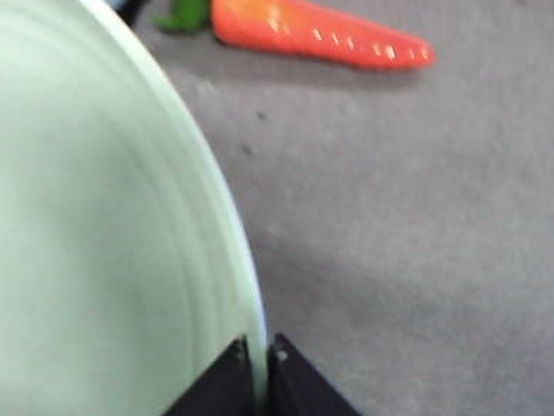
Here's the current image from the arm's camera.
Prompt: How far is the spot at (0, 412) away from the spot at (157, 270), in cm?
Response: 7.3 cm

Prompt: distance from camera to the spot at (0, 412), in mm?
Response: 186 mm

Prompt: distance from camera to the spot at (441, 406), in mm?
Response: 336 mm

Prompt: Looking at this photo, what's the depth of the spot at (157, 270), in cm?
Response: 15.7 cm

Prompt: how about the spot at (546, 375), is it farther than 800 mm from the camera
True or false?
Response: false

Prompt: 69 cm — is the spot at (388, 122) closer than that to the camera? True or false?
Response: true

